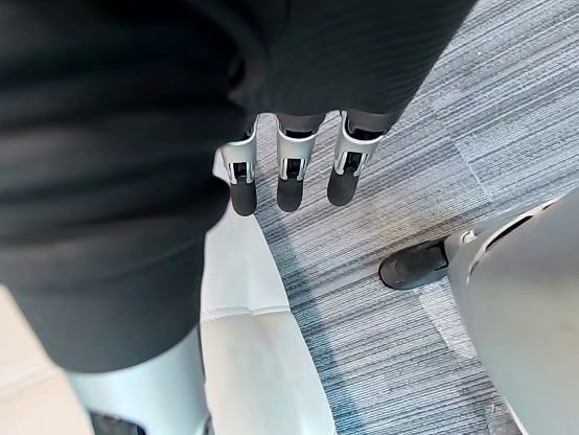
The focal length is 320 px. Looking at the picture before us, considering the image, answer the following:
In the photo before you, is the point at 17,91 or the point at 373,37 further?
the point at 373,37

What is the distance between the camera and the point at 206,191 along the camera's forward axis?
6.1cm

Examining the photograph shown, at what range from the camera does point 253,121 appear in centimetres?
10.2

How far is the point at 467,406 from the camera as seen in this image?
54.2 centimetres

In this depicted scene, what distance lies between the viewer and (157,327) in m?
0.059

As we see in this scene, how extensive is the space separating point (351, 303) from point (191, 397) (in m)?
0.570

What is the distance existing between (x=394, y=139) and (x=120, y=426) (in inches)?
25.19

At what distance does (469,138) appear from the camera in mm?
591

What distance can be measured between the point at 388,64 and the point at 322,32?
0.022 m

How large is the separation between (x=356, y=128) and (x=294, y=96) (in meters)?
0.056

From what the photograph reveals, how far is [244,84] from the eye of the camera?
2.48 inches

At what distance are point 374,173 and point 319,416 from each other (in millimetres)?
431

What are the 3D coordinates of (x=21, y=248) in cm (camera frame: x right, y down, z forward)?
(-4.2, 0.5, 4.6)

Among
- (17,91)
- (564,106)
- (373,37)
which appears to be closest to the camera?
(17,91)

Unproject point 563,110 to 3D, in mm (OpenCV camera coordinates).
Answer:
(457, -178, 561)

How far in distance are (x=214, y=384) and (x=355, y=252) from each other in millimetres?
403

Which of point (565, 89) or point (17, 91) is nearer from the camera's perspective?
point (17, 91)

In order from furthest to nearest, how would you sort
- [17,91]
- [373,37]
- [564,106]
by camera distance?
[564,106], [373,37], [17,91]

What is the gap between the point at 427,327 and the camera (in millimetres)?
572

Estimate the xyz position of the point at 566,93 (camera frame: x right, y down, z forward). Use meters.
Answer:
(0.464, -0.207, 0.564)

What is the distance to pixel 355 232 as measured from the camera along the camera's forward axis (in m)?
0.622

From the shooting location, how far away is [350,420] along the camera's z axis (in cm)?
58.0

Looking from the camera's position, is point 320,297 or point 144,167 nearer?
point 144,167
